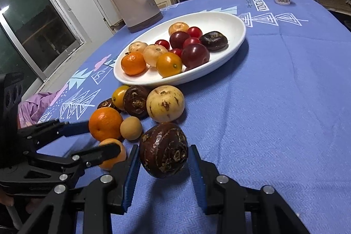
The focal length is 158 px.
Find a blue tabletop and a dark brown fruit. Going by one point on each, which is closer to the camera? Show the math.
Blue tabletop: at (281, 108), depth ≈ 13.0 cm
Dark brown fruit: at (164, 149), depth ≈ 10.7 cm
Compare the depths: 10.7 < 13.0
Closer: dark brown fruit
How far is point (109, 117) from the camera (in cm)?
18.2
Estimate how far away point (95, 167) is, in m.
0.185
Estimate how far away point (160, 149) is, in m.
0.106
